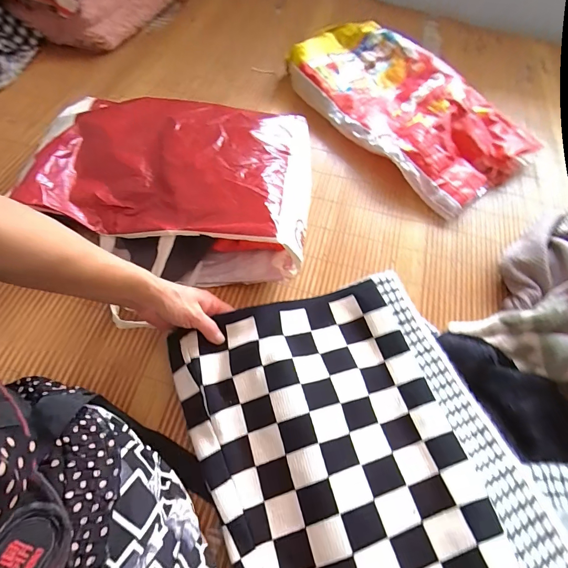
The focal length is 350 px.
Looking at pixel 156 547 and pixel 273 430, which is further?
pixel 273 430

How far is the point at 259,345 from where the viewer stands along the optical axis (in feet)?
1.401

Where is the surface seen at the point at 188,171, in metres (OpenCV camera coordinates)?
(-0.135, -0.159, 0.497)

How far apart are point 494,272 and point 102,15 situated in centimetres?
97.2

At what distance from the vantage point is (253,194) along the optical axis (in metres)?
0.473

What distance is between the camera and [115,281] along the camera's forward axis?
0.364 m

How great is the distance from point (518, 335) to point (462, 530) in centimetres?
26.9

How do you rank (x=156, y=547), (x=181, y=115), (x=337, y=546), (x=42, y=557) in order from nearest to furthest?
(x=42, y=557) < (x=156, y=547) < (x=337, y=546) < (x=181, y=115)

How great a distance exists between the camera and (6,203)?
0.307 meters

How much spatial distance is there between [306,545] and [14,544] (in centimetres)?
25.0

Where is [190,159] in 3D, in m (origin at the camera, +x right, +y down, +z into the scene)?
(-0.134, -0.179, 0.504)

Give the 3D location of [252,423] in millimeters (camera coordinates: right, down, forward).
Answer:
(-37, 162, 408)

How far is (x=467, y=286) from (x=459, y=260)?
5.0 cm

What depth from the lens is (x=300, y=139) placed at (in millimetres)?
596

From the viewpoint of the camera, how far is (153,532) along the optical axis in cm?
30.1

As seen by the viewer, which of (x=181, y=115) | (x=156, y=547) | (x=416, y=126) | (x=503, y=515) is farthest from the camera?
(x=416, y=126)

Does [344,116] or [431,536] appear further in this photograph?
[344,116]

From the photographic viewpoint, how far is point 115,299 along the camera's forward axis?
1.260 ft

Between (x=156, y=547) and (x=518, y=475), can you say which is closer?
(x=156, y=547)

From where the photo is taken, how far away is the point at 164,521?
32.2 centimetres

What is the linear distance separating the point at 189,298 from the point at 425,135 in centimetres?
51.6

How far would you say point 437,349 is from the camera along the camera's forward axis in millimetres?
480

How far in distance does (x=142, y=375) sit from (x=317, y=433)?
23.7 centimetres
